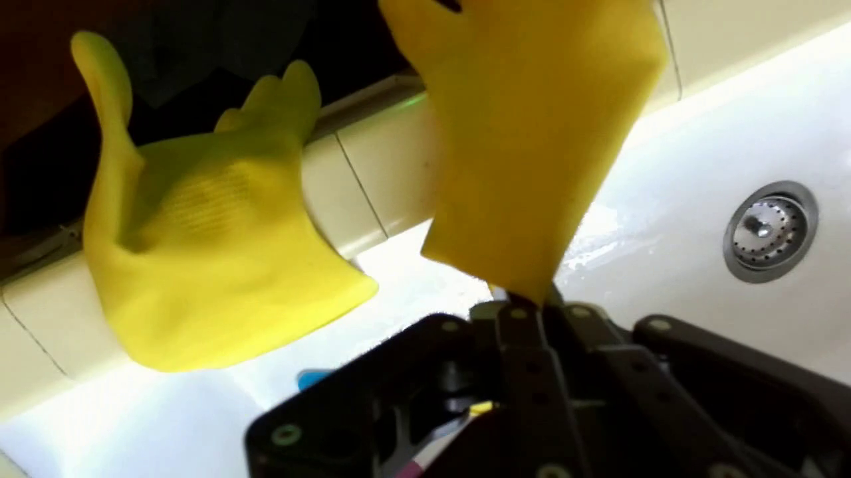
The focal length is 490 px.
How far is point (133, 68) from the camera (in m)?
0.89
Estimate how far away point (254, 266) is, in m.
0.21
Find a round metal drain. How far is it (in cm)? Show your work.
Pixel: (769, 234)
Edges: (731, 271), (810, 193)
Span in the image = sqrt((810 - 731)**2 + (271 - 193)**2) = 111 px
Physical span ~ 10.9 cm
Depth = focal length * physical span / span in the image = 490 * 10.9 / 111 = 48.1 cm
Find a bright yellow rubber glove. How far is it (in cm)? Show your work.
Pixel: (223, 279)
Edges: (85, 219), (300, 155)
Span in the image = sqrt((300 - 85)**2 + (219 - 155)**2) = 224 px
Physical span ~ 9.2 cm
Depth = focal length * physical span / span in the image = 490 * 9.2 / 224 = 20.1 cm
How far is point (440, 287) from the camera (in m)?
0.45
